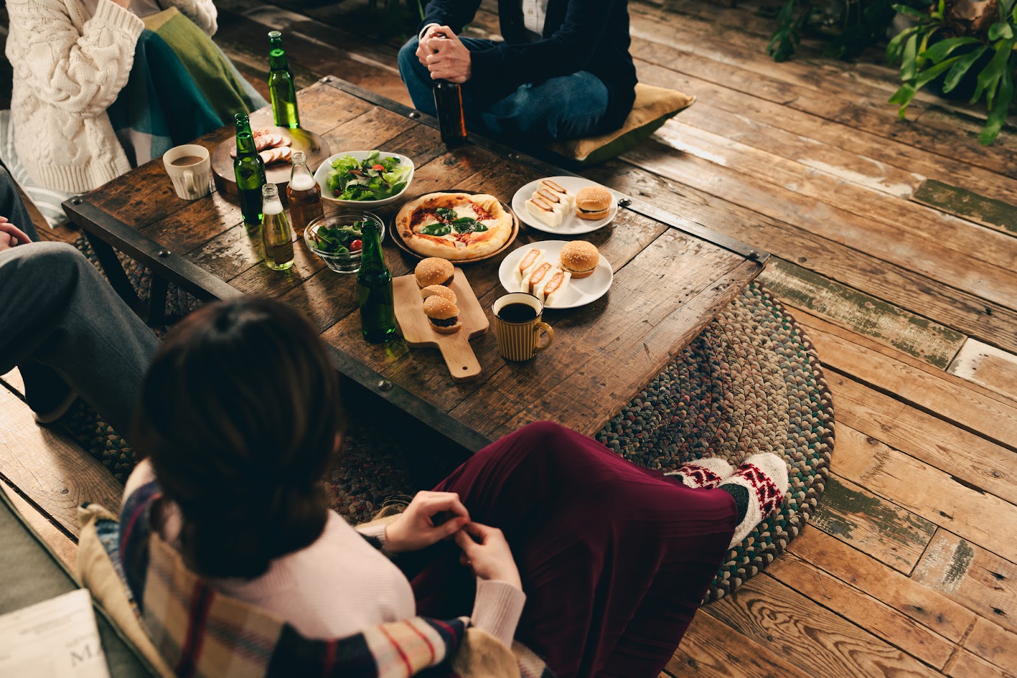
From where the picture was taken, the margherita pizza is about 2.1 meters away.
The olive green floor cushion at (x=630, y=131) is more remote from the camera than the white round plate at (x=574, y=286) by 0.9 meters.
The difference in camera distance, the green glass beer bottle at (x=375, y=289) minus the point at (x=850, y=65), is -1.7 meters.
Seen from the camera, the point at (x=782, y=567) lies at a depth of 2.0 meters.
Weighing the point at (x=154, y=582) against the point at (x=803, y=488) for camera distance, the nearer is the point at (x=154, y=582).
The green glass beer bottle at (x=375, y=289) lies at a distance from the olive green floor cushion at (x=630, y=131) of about 1.3 meters.
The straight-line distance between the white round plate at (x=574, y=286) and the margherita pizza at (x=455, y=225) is 0.3 meters.
